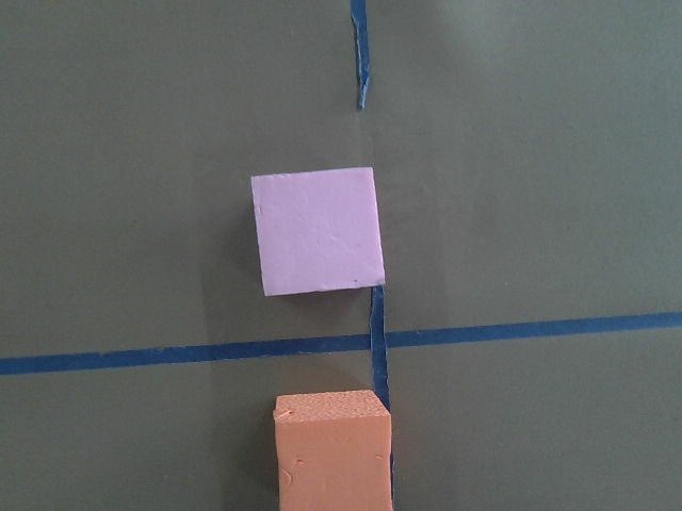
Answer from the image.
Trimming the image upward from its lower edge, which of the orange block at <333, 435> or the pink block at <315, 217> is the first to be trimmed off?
the orange block
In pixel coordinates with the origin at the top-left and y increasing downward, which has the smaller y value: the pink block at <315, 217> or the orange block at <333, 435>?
the pink block
